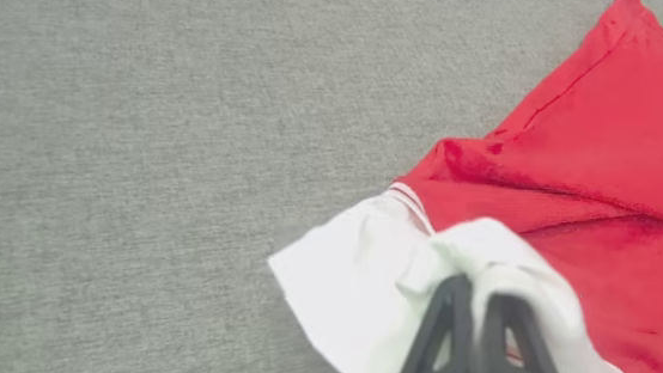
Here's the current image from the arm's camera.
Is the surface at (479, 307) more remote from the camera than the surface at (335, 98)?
No.
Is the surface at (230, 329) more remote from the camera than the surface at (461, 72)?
No.
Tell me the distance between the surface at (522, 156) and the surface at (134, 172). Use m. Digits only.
0.147
